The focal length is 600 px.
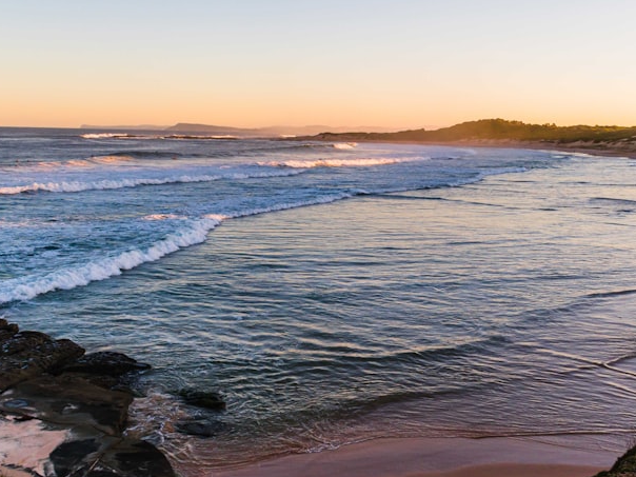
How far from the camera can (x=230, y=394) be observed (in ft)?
24.8

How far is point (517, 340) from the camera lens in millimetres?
9299

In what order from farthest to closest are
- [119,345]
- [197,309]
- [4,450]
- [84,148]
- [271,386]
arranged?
[84,148], [197,309], [119,345], [271,386], [4,450]

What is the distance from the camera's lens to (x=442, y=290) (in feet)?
40.0

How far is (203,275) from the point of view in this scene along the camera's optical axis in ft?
45.2

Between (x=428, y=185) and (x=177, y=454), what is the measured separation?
32.7m

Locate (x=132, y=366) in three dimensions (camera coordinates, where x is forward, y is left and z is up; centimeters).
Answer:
(830, 252, -174)

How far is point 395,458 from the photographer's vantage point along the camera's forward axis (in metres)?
6.10

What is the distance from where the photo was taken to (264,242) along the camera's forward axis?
17713mm

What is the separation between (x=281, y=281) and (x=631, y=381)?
732 centimetres

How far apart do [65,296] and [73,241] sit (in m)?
5.40

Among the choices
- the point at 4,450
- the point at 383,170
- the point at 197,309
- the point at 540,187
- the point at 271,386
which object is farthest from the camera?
the point at 383,170

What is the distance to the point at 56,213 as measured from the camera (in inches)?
889

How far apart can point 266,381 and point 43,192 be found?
85.0 feet

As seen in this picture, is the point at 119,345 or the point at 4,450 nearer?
the point at 4,450

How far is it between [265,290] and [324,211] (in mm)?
12665

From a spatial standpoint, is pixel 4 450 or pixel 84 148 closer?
pixel 4 450

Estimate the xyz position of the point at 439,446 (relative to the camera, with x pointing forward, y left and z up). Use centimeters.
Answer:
(632, -129, -219)

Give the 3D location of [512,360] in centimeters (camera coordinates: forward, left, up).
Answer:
(853, -280, -175)

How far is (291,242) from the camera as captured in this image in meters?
17.6

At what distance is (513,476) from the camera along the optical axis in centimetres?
571

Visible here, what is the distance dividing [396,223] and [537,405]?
47.3 ft

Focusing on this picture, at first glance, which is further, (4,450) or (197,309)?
(197,309)
